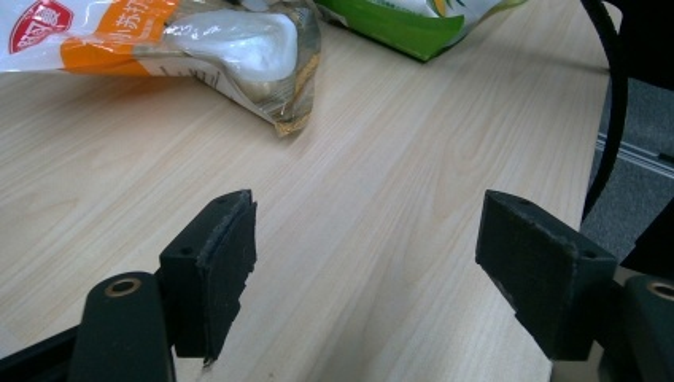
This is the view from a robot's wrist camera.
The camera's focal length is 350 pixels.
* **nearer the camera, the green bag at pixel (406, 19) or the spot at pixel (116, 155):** spot at pixel (116, 155)
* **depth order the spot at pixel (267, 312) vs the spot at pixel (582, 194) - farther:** spot at pixel (582, 194)
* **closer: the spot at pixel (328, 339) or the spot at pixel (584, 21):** spot at pixel (328, 339)
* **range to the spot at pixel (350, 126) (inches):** 8.9
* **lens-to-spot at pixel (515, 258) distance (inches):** 3.4
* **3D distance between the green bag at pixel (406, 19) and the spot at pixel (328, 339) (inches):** 8.5
